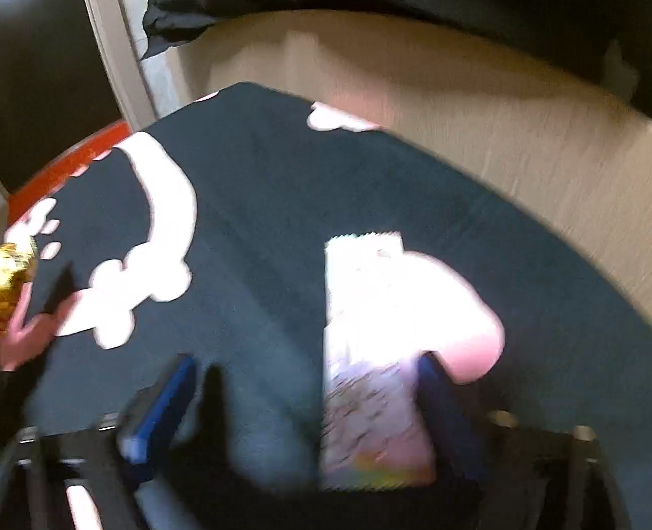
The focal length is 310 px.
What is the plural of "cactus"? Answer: Cacti or cactuses
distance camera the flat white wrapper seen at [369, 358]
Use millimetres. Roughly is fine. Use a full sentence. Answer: Looking through the camera, the flat white wrapper seen at [369, 358] is about 123 millimetres away.
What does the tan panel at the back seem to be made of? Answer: It looks like it is made of cardboard.
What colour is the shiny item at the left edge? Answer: Gold
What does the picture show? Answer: A gripper is held over a dark surface with pale pink shapes, where a shiny, light-coloured wrapper lies near its jaws.
